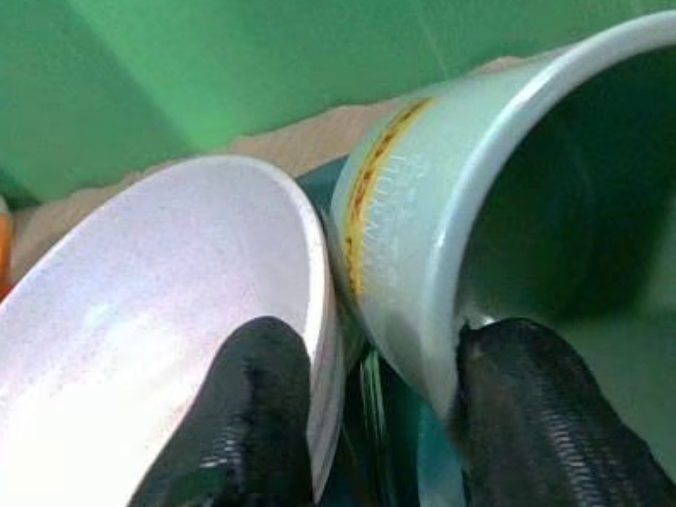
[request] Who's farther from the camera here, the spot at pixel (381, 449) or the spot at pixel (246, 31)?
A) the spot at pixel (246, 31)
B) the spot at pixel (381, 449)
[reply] A
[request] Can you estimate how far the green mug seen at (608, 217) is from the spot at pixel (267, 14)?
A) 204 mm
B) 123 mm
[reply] A
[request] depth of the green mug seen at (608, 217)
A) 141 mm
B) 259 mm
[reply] A
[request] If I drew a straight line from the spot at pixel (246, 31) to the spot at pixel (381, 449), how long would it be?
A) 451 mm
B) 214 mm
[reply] B
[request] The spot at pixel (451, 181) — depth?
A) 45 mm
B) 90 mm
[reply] B
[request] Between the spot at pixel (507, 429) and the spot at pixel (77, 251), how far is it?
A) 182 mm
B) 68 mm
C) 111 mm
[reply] A
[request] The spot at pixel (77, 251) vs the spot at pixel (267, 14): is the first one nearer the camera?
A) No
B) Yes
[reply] B
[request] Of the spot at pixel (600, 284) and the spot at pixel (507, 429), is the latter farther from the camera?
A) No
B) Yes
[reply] A
